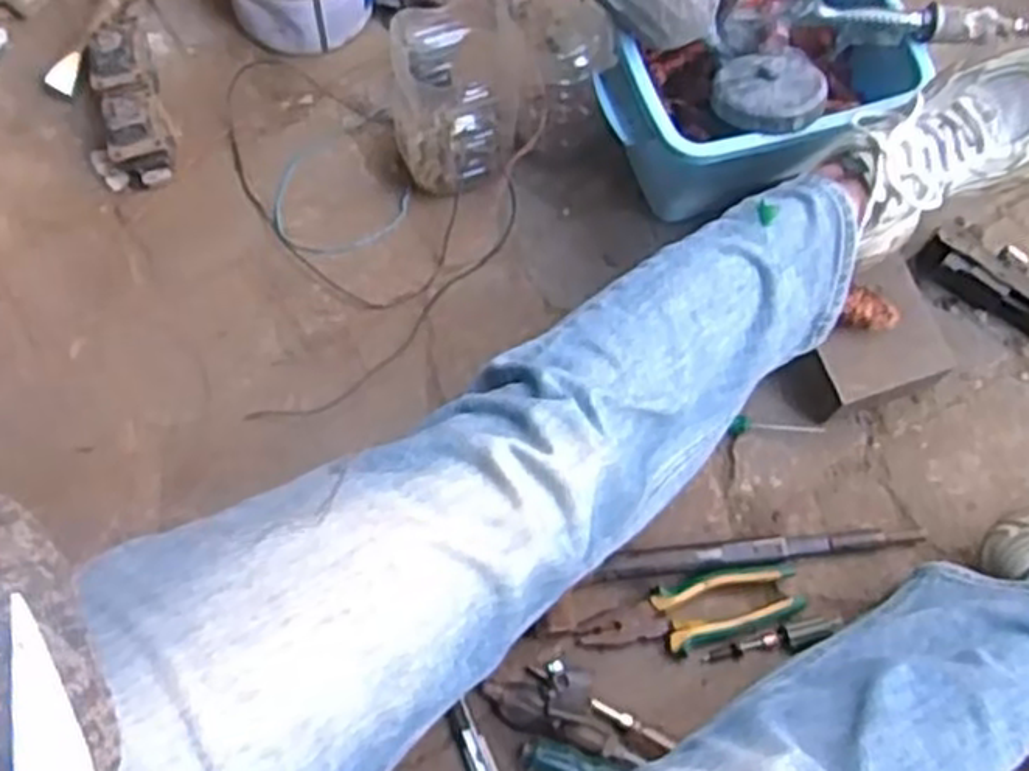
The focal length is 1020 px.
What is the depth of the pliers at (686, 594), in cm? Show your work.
Opposite edges: (576, 644), (794, 570)
Real size parallel to the image plane ≈ 19.2 cm
Apparent size = sqrt((794 - 576)^2 + (644 - 570)^2) = 230 px
Distance = focal length * real size / apparent size = 1020 * 19.2 / 230 = 85.1 cm
